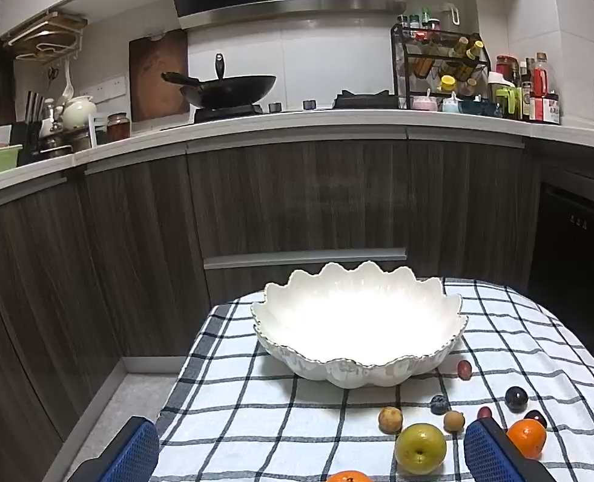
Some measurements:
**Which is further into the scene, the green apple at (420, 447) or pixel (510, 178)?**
Pixel (510, 178)

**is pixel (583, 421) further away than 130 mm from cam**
Yes

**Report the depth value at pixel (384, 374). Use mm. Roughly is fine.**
359 mm

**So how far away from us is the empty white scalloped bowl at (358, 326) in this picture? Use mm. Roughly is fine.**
536 mm

